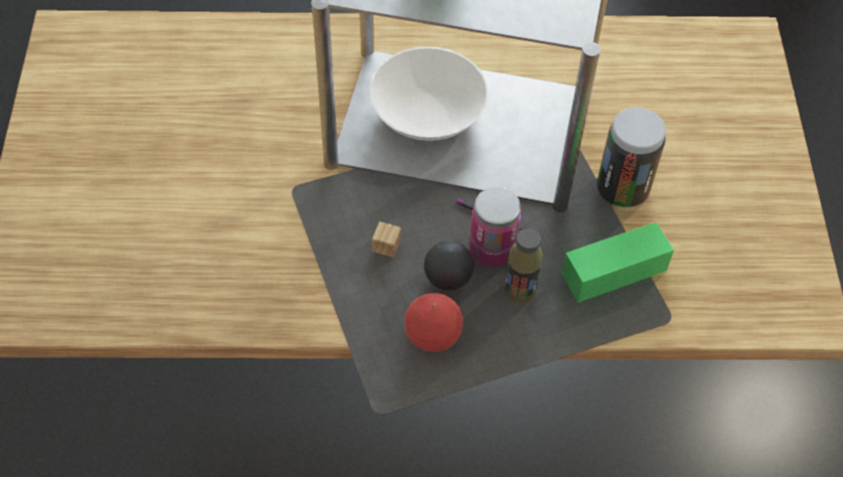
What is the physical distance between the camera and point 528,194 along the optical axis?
1686mm

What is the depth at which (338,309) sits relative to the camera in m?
1.580

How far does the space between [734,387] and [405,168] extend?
1155mm

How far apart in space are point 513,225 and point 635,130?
0.211 meters

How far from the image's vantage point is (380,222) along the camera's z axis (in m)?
1.623

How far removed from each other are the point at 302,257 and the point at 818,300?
0.700m

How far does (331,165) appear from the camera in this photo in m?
1.701

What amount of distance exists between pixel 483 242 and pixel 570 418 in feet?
3.308

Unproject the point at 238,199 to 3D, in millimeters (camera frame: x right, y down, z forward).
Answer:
(-259, -55, 1679)

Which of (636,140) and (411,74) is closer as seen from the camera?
(636,140)

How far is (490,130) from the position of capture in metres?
1.750

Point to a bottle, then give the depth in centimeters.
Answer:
(524, 266), 151.8 centimeters

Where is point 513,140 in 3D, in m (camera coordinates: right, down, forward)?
(0.134, -0.143, 1.740)

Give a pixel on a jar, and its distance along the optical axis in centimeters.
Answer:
(494, 226), 154.1 centimeters

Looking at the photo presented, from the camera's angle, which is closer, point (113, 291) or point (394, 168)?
point (113, 291)

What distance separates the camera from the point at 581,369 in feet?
8.371

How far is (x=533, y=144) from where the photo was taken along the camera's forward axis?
68.37 inches

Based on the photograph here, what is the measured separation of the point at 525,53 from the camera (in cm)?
184.8

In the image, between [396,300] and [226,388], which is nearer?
[396,300]
